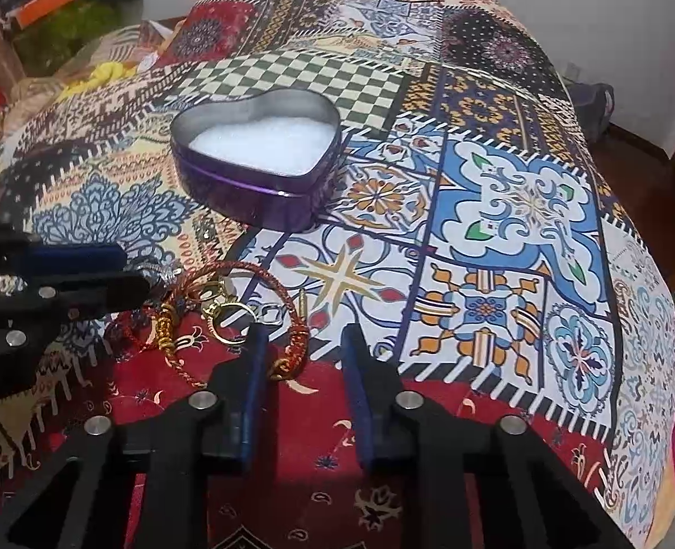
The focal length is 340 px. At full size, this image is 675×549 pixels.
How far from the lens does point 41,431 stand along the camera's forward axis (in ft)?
0.300

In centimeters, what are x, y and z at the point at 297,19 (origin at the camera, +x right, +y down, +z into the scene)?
(-5.9, -44.8, 48.7)

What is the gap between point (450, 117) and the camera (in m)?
0.253

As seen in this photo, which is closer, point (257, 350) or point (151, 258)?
point (257, 350)

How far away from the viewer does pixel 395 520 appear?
78 mm

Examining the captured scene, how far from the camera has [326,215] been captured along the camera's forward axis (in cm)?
18.1

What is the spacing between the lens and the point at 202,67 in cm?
28.0

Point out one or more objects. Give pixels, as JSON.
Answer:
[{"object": "red-and-gold braided bracelet", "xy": [297, 332]}]

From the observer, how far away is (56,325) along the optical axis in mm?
90

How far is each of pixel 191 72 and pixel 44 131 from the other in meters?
0.197

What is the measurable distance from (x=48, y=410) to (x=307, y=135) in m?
0.195

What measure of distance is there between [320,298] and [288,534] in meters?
0.094

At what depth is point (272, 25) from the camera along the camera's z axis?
499 millimetres

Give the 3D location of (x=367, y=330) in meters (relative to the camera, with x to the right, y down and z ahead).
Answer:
(0.012, 0.022, 0.135)

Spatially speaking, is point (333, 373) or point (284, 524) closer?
point (284, 524)

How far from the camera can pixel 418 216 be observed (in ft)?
0.613

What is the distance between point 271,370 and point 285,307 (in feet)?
0.103

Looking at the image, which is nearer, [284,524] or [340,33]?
[284,524]
